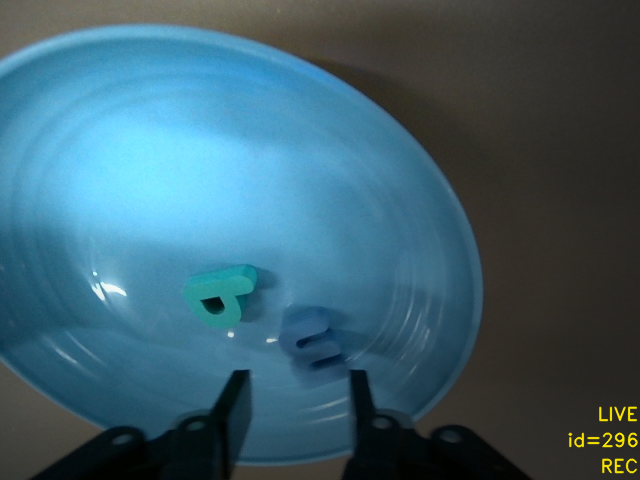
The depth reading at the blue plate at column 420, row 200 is 13 cm.
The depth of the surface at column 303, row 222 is 15 cm.
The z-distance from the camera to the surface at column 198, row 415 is 12 cm.
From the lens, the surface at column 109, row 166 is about 14 cm away.
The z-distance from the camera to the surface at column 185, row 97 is 12 cm.
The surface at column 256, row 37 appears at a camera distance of 12 cm.
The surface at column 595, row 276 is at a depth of 16 cm.
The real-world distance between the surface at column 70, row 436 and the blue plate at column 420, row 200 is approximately 26 cm.
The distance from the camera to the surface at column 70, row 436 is 24 cm.
